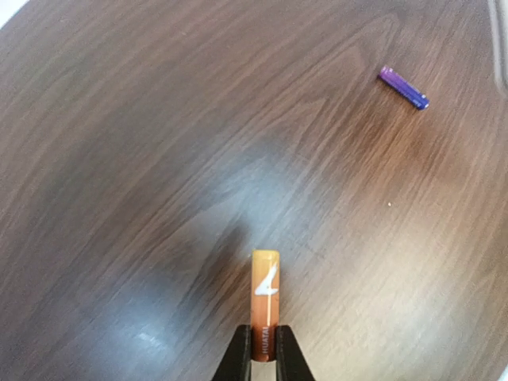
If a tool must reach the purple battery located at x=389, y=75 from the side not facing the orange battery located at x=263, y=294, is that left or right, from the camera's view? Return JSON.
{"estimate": "right"}
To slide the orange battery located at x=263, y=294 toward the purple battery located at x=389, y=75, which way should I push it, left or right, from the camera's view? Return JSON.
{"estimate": "right"}
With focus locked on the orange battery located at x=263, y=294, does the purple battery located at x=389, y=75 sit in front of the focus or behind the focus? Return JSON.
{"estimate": "behind the focus"}
